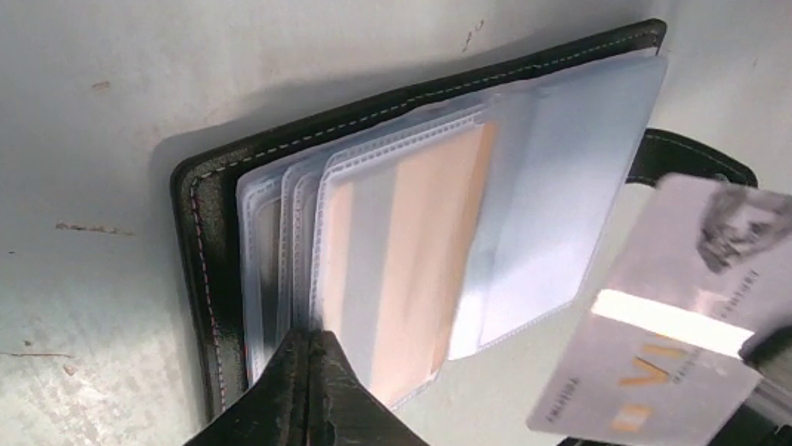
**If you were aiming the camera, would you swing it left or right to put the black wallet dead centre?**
right

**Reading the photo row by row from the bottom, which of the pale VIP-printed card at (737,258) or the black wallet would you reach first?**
the pale VIP-printed card

